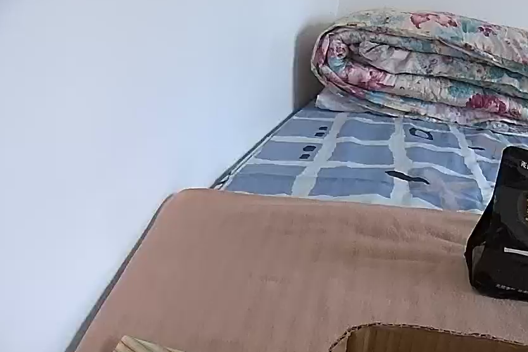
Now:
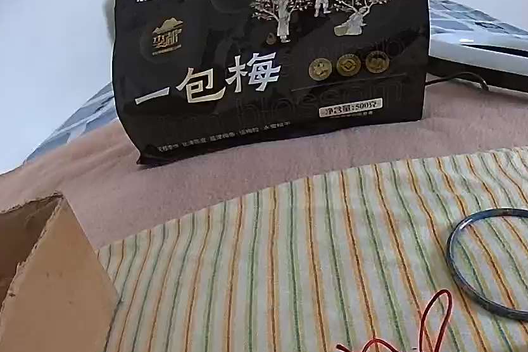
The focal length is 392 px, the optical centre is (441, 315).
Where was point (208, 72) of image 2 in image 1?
out of view
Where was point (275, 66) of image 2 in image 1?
out of view
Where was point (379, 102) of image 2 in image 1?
out of view
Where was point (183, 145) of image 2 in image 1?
[518, 291]
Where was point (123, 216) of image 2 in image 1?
hidden
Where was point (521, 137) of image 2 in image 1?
out of view
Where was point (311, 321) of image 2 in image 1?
out of view
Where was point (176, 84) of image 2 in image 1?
out of view
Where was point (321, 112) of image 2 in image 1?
out of view
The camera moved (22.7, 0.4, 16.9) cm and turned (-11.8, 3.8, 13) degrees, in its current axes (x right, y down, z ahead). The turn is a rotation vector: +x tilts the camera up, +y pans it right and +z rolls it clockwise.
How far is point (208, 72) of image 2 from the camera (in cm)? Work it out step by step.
In image 1: out of view, so can't triangulate
Estimated depth: about 19.4 cm
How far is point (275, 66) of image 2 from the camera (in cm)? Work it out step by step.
In image 1: out of view, so can't triangulate
Estimated depth: about 21.1 cm
